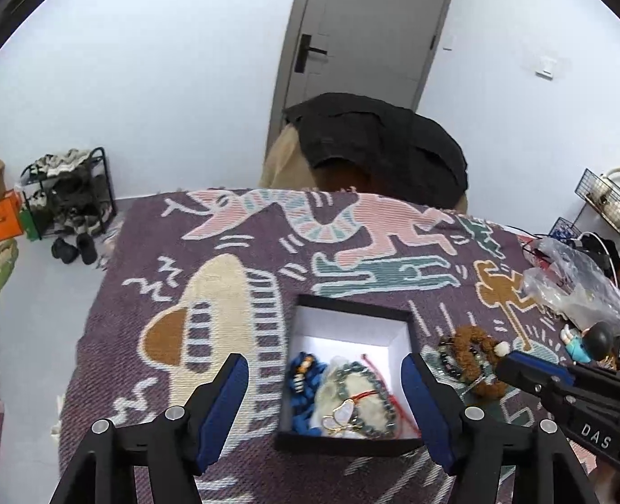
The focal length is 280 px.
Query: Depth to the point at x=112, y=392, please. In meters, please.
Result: Roughly 0.168 meters.
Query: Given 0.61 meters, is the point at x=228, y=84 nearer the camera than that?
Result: No.
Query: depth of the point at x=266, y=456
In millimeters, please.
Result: The point at x=266, y=456 sits about 164 millimeters away.
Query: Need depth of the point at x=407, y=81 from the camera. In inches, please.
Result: The point at x=407, y=81 sits about 55.8 inches away.
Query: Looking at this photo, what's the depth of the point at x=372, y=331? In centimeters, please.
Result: The camera is 24.2 centimeters from the point at x=372, y=331.
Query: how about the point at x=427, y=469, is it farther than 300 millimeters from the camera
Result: No.
